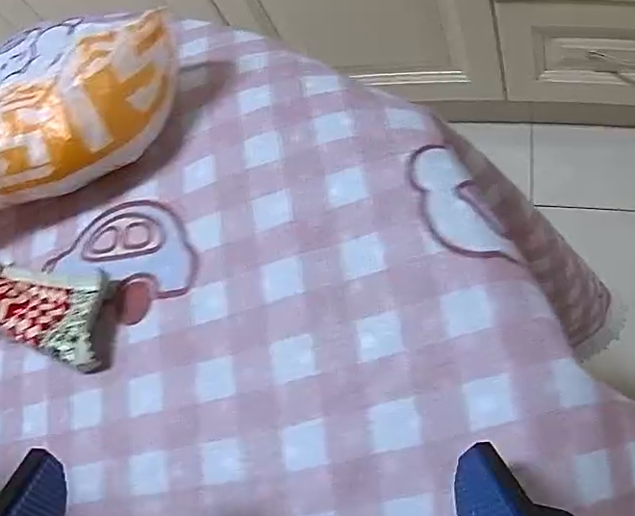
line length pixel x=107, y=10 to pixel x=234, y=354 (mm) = 889
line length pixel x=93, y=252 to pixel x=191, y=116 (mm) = 62
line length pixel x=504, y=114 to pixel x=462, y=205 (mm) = 874
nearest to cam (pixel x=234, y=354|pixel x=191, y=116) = pixel x=234, y=354
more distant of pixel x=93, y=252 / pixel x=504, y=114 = pixel x=504, y=114
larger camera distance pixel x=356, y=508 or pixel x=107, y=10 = pixel x=107, y=10
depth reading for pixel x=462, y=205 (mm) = 165
